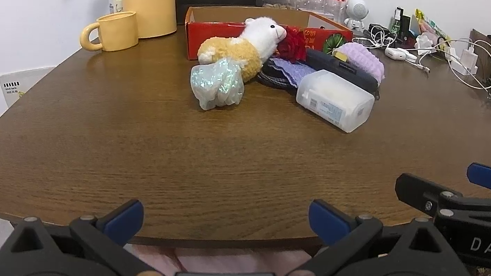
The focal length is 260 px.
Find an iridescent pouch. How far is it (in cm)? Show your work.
Position in the image: (216, 85)
Edge pixels: (191, 89), (242, 79)
Apparent size = √((242 − 191)² + (89 − 79)²) = 52 px
Actual size ≈ 6.1 cm
Distance from the camera = focal length × actual size ÷ apparent size = 260 × 6.1 ÷ 52 = 30.5 cm
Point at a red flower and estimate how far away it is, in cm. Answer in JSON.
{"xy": [295, 45], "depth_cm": 40.1}
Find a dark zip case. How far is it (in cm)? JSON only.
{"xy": [344, 71], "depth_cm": 34.0}
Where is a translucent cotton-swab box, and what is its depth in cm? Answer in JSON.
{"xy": [335, 100], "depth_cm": 27.6}
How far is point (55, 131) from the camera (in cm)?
28.1
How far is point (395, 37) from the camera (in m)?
0.757
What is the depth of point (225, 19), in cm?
61.0
